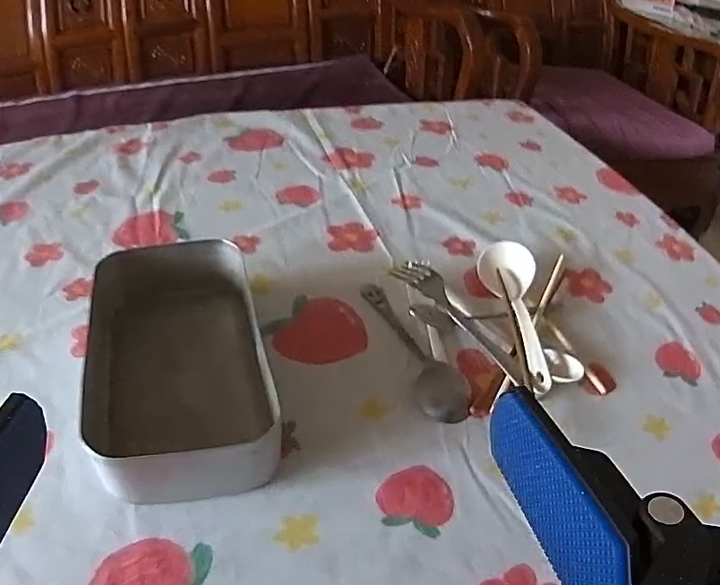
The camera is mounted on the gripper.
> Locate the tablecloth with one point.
(313, 572)
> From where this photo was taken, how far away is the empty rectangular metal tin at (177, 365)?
40.4 cm
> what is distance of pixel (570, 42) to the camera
152.2 cm
